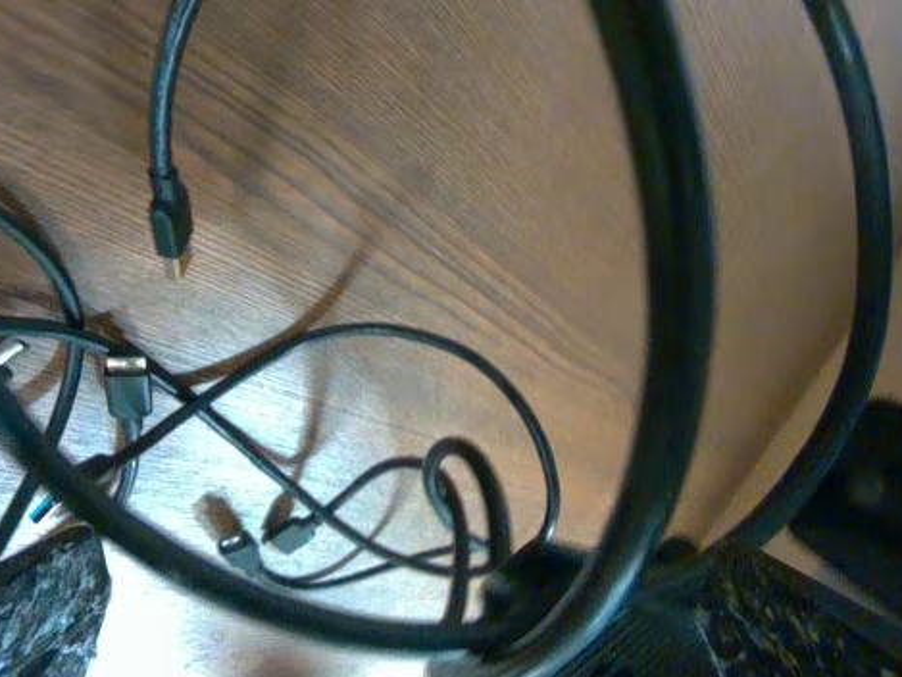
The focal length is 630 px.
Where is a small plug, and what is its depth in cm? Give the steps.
Location: (172, 220)
Edge pixels: (163, 172), (181, 276)
Span in the image = sqrt((181 - 163)^2 + (276 - 172)^2) = 106 px
Physical span ≈ 3.8 cm
Distance = focal length * physical span / span in the image = 630 * 3.8 / 106 = 22.6 cm
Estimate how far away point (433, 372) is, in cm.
34.1
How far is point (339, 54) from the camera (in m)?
0.228
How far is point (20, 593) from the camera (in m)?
0.073
